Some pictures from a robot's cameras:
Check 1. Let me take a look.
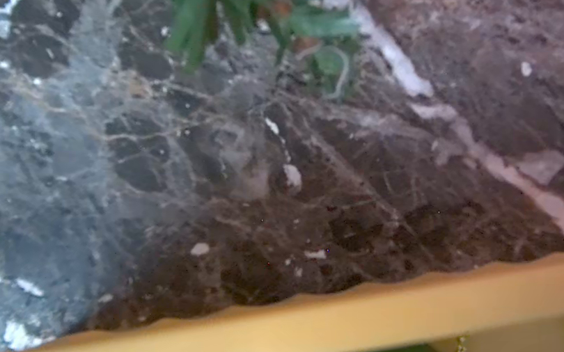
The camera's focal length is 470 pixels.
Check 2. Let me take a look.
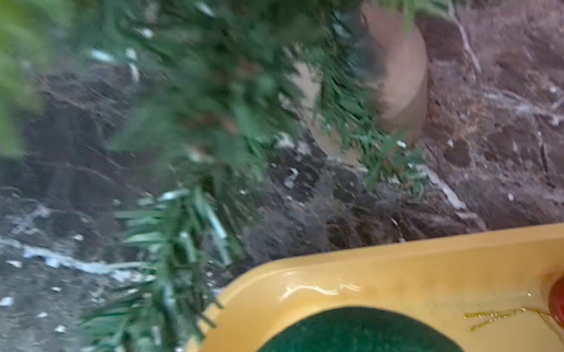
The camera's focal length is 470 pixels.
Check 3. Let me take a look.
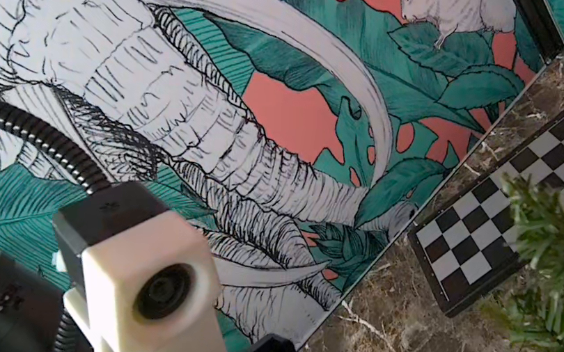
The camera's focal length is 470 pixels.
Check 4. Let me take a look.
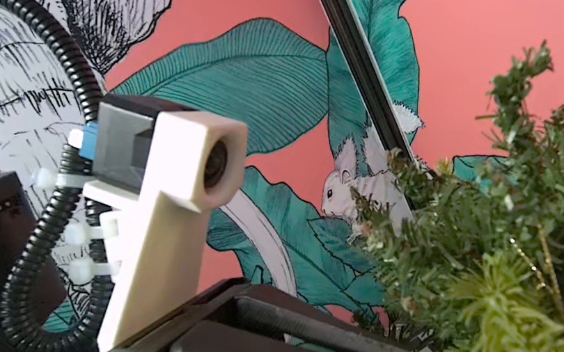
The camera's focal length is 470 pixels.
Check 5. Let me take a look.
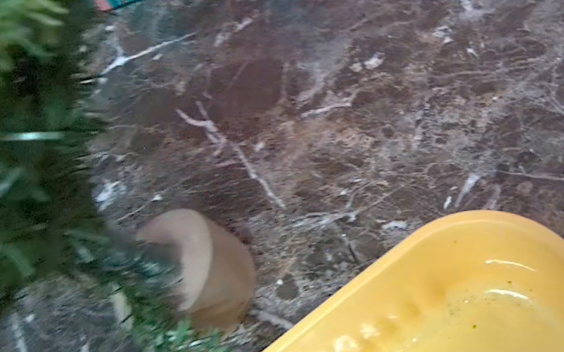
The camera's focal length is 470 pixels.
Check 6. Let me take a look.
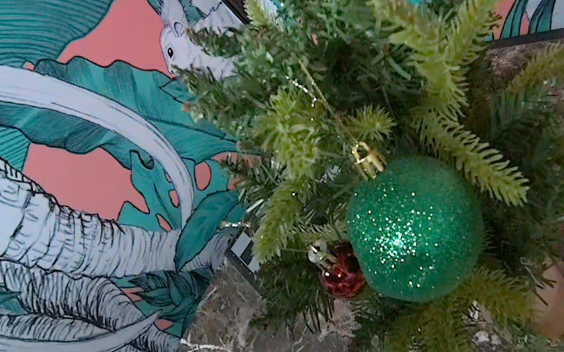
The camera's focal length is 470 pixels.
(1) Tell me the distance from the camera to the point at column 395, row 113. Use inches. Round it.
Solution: 8 inches
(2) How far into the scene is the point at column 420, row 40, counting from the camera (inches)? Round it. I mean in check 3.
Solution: 27 inches
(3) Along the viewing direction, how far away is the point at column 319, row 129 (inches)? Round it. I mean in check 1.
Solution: 5 inches
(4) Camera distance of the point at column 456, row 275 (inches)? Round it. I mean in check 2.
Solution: 9 inches
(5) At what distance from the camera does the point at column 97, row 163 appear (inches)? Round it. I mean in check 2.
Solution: 14 inches
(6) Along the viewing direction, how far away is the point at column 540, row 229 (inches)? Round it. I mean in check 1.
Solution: 4 inches
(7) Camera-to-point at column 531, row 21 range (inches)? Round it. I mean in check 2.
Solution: 11 inches
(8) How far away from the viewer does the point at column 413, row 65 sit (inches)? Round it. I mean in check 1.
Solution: 5 inches
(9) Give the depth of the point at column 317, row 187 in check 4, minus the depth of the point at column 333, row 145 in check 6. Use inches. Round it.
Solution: 24 inches
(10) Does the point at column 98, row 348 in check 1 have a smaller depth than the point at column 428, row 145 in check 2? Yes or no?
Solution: yes
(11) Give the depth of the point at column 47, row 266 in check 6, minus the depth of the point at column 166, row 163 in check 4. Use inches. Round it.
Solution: 22 inches
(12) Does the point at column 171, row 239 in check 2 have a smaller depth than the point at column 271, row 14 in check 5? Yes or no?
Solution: yes
